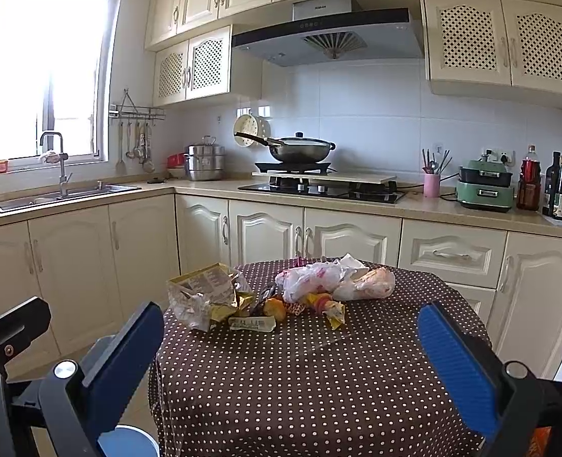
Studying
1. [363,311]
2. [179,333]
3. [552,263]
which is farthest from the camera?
[552,263]

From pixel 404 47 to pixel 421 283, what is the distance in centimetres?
123.6

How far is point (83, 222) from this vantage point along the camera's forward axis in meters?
1.229

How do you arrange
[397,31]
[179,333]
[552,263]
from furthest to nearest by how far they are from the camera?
1. [397,31]
2. [552,263]
3. [179,333]

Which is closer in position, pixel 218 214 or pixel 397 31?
pixel 397 31

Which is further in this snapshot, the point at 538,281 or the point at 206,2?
the point at 206,2

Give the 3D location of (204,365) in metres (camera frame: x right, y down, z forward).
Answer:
(-0.103, 0.186, 0.389)

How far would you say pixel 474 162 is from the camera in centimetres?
105.3

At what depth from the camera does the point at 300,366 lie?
392mm

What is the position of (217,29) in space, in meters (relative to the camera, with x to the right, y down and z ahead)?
(-0.411, -1.241, 1.656)

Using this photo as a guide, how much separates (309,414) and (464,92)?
1545 mm

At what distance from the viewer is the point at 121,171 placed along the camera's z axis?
6.367 feet

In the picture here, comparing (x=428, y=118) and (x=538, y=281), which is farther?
(x=428, y=118)

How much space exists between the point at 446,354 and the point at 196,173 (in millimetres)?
2027

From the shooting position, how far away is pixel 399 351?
41.2 centimetres

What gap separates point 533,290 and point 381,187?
843mm

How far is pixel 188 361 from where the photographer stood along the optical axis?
395 millimetres

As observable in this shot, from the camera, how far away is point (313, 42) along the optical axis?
1350mm

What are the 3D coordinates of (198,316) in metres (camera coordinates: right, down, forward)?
(-0.126, 0.133, 0.453)

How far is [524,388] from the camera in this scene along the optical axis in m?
0.057

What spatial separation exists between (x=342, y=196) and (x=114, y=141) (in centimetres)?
155.2

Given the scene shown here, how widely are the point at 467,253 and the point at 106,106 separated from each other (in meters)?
2.195

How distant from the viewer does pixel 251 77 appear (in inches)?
72.27
